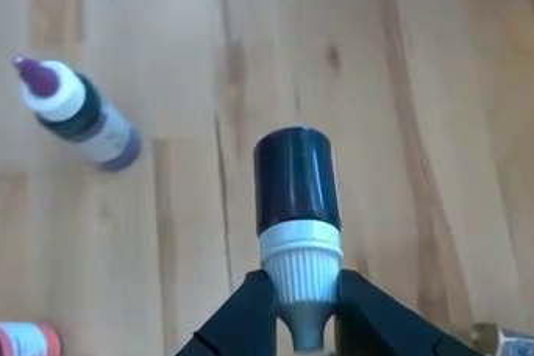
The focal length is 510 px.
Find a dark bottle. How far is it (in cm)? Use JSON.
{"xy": [297, 202], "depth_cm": 10.9}
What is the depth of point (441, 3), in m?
0.346
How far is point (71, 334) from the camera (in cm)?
31.8
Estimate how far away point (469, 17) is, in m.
0.343
